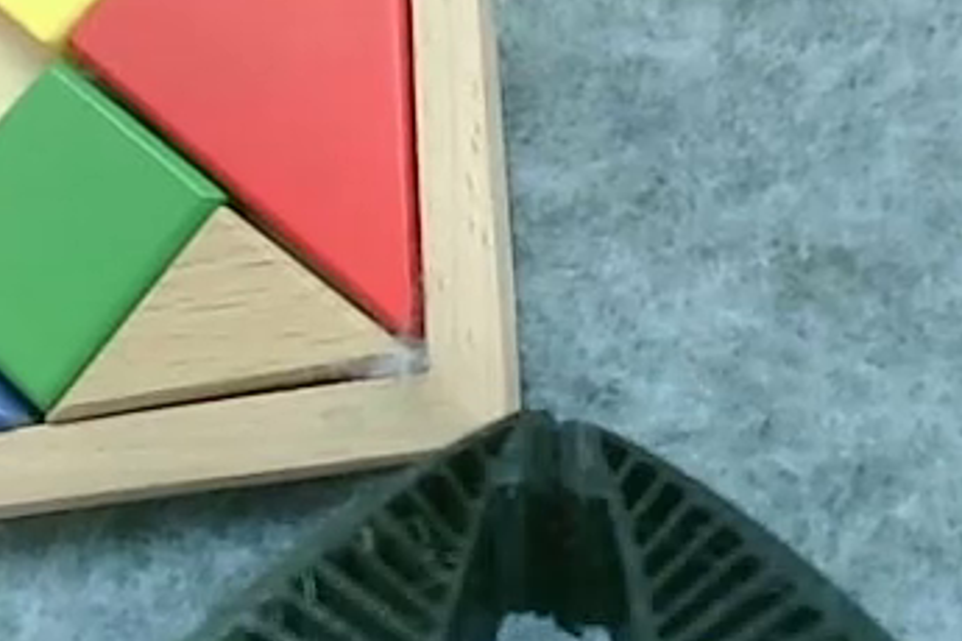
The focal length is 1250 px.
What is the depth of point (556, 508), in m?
0.118
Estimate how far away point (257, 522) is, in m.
0.152
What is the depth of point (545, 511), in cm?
11.7
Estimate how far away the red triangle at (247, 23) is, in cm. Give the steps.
Real size: about 4.6 cm
Edge pixels: (76, 31), (407, 17)
Apparent size = sqrt((407 - 76)^2 + (31 - 17)^2) = 331 px
Depth = focal length * real size / apparent size = 1250 * 4.6 / 331 = 17.4 cm
